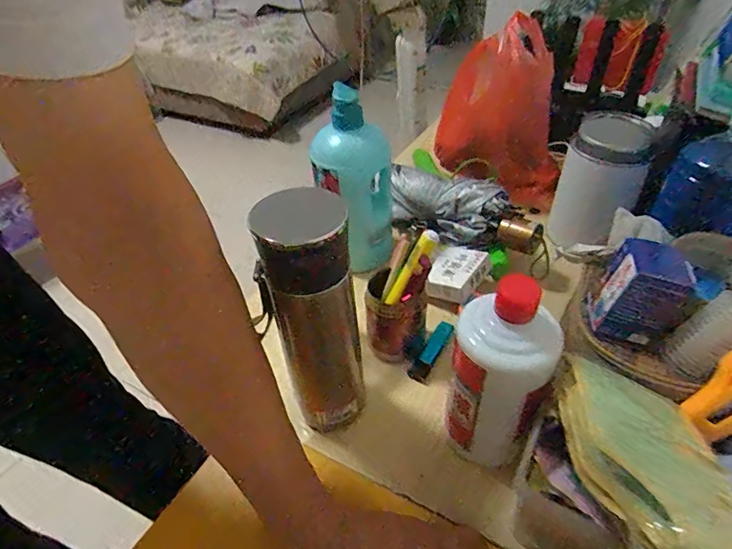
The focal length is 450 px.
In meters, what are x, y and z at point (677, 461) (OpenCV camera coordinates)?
(0.205, 0.122, 0.290)

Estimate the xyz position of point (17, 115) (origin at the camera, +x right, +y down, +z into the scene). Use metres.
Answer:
(-0.169, -0.078, 0.228)

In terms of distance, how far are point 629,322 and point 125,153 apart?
37.9cm

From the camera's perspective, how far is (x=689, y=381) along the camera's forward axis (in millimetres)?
334

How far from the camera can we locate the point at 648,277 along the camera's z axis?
0.356m

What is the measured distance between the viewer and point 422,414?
45.3cm

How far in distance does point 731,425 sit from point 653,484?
0.074 metres

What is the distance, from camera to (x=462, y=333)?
1.100 ft

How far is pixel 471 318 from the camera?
1.102ft

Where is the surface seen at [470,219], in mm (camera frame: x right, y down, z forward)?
(134, -70, 571)

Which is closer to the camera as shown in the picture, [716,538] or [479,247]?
[716,538]

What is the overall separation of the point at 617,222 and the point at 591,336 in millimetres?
198

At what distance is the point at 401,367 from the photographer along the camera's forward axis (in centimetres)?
48.5

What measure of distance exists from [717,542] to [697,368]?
11.7 centimetres

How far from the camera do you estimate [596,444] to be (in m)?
0.313

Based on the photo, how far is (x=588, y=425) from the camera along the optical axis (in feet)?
1.027

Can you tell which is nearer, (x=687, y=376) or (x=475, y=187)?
(x=687, y=376)

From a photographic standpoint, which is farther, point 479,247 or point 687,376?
point 479,247

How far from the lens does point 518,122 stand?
655mm

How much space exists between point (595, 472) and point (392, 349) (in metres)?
0.226

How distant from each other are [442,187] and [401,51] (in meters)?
0.762

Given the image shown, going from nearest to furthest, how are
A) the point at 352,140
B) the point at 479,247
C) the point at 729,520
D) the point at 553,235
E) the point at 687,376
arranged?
the point at 729,520, the point at 687,376, the point at 352,140, the point at 479,247, the point at 553,235

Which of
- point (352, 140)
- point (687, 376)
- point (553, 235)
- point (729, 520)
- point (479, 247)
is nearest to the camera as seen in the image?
point (729, 520)
